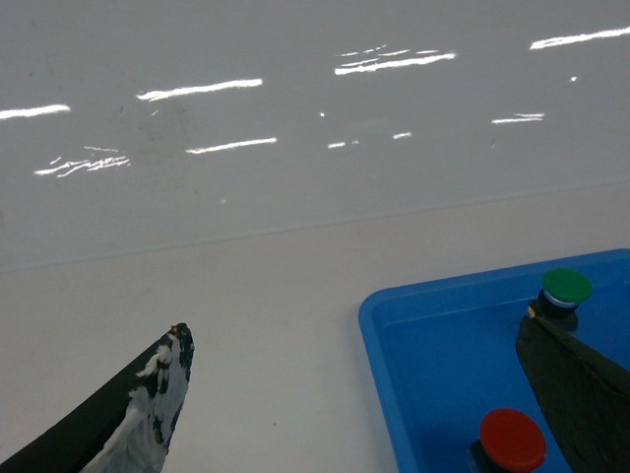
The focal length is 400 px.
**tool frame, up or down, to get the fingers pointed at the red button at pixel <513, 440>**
down

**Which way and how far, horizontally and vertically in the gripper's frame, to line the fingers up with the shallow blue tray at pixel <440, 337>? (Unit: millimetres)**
right 106 mm and down 202 mm

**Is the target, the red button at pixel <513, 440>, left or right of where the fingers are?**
right

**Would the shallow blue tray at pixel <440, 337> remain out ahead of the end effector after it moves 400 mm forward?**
no

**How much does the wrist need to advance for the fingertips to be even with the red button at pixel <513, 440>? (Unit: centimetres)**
6.9 cm

